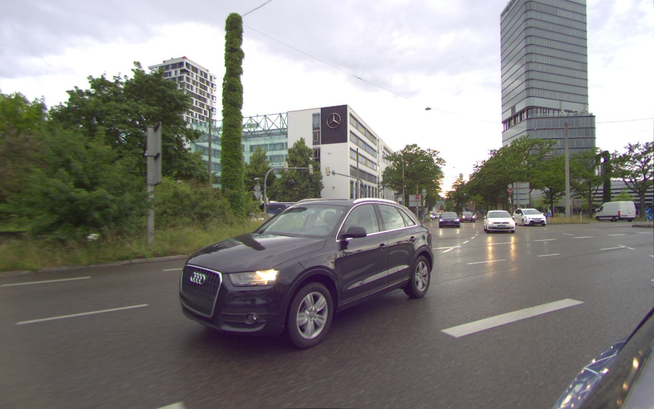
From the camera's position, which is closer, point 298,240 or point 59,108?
point 298,240

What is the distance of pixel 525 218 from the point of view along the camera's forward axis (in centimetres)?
3107

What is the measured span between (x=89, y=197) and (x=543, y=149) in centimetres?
5941

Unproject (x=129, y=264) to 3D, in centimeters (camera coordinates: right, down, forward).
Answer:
(-540, 171, 945)

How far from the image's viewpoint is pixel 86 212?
9588mm

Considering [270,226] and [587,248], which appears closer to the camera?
[270,226]

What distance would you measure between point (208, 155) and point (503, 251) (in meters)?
29.9

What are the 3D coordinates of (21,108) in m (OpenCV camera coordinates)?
(-29.39, -8.66, 33.05)

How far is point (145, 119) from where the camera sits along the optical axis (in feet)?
88.9

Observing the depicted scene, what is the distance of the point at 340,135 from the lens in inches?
2678

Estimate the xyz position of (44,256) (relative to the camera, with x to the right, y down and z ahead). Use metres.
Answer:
(-7.15, 1.39, 8.70)

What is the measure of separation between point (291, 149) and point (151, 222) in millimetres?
48409

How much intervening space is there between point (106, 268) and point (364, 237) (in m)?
7.71

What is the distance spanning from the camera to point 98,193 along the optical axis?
9076 mm

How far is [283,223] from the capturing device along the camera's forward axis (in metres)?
5.36

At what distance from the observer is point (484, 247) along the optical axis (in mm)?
11994

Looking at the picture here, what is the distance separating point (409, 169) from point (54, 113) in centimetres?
5568

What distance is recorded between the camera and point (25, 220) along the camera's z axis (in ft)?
33.1

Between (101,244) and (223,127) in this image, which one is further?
(223,127)

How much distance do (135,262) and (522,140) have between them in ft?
195

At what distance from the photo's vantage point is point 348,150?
2677 inches

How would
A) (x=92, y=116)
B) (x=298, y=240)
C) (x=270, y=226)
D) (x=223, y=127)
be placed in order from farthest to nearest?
1. (x=92, y=116)
2. (x=223, y=127)
3. (x=270, y=226)
4. (x=298, y=240)

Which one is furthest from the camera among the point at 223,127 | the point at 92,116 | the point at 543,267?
the point at 92,116
